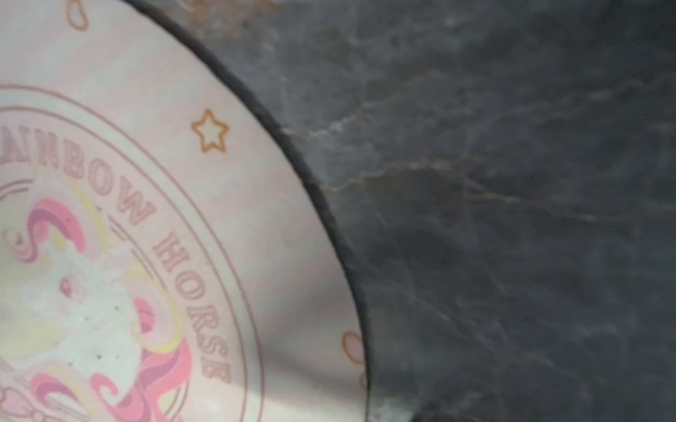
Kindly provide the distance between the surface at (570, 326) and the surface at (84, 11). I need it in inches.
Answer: 4.4 in.
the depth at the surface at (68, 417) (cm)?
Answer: 12.4 cm.
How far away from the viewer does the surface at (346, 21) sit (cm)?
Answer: 6.9 cm.
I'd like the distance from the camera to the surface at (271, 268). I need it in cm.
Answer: 8.8 cm.
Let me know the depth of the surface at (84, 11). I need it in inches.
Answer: 3.2 in.
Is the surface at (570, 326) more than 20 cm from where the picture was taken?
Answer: No.
